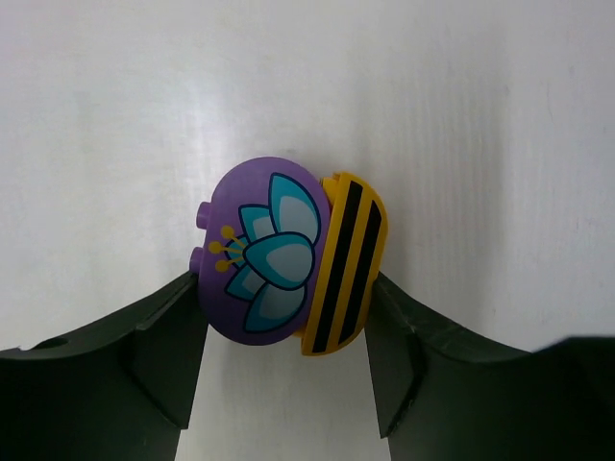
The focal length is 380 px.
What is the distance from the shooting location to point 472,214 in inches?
6.86

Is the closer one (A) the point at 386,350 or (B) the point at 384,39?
(A) the point at 386,350

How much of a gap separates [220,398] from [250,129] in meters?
0.133

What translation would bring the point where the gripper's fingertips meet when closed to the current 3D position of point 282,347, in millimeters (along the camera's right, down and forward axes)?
(-3, 39, 35)

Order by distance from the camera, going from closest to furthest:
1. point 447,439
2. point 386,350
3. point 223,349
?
point 447,439 < point 386,350 < point 223,349

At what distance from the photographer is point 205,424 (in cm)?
19.2

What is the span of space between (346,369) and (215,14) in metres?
0.175

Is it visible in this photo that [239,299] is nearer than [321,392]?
Yes

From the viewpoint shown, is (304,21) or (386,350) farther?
(304,21)

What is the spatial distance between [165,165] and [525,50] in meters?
0.168

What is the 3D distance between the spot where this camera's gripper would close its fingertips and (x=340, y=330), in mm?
33

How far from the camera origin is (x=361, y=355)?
18.5 centimetres

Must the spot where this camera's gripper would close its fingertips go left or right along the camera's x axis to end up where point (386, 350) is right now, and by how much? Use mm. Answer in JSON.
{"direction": "right", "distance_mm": 30}

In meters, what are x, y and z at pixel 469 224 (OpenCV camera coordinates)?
(0.079, -0.005, 0.175)

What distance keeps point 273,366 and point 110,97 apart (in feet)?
0.484

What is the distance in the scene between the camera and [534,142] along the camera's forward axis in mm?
169

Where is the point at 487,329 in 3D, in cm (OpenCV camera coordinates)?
(9.1, 4.7, 18.2)

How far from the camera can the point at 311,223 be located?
0.120m

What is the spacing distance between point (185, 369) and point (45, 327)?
11.5cm

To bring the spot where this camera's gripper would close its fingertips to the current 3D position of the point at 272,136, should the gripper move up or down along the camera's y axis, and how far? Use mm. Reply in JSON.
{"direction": "up", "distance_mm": 61}

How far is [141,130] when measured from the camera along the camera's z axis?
17.1cm

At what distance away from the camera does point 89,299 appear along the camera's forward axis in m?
0.183

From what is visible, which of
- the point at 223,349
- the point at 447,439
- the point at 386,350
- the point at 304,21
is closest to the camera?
the point at 447,439

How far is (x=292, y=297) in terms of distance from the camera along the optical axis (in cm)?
12.4

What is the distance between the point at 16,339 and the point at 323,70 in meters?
0.198

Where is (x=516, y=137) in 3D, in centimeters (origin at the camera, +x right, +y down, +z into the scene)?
(9.8, -4.4, 16.9)

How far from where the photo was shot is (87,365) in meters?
0.064
